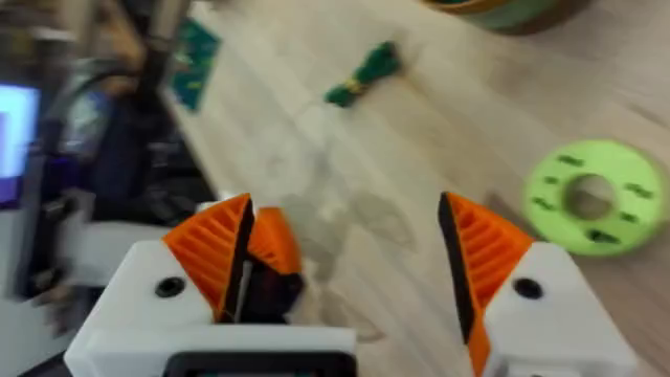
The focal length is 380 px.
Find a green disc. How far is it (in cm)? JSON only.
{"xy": [605, 236], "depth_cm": 27.9}
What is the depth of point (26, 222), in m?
0.30
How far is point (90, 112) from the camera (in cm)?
134.5
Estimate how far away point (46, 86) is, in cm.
226.6
